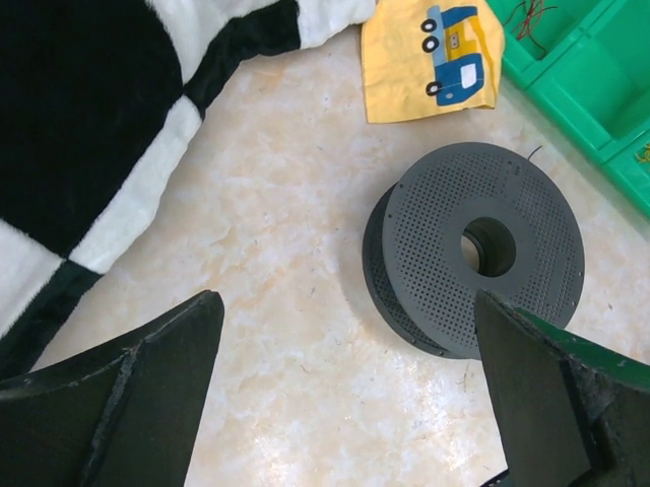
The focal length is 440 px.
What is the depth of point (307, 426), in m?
0.385
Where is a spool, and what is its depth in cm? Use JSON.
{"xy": [474, 195], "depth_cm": 39.8}
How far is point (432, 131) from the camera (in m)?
0.481
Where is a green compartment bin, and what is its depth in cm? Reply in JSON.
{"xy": [605, 91], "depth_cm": 55.3}
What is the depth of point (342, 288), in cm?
41.9
